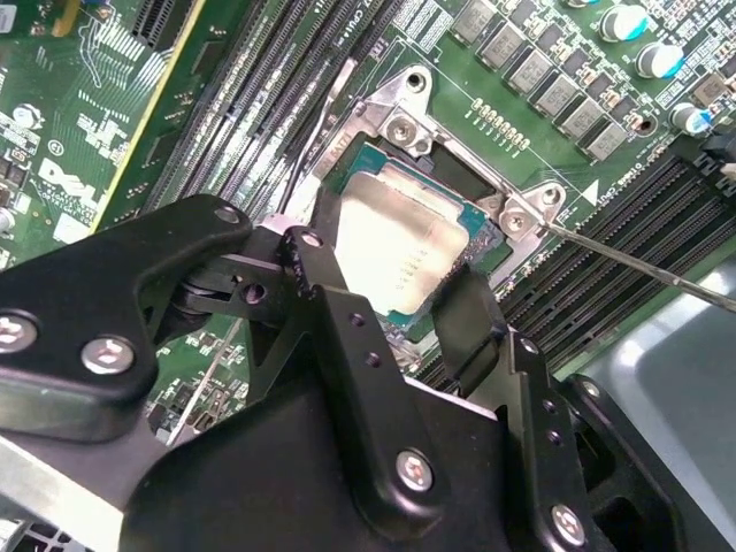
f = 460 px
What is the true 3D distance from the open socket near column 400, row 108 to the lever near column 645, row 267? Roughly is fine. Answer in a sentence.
Taking depth into account, the open socket near column 400, row 108 and the lever near column 645, row 267 are 3 inches apart.
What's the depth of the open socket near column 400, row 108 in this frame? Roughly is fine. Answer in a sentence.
The distance between the lens and the open socket near column 400, row 108 is 5 inches.
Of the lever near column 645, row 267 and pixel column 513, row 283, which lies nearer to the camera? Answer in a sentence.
Of pixel column 513, row 283 and the lever near column 645, row 267, the one nearer the lens is the lever near column 645, row 267.
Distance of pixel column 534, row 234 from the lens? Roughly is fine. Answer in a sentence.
The camera sees pixel column 534, row 234 at a depth of 6 inches.
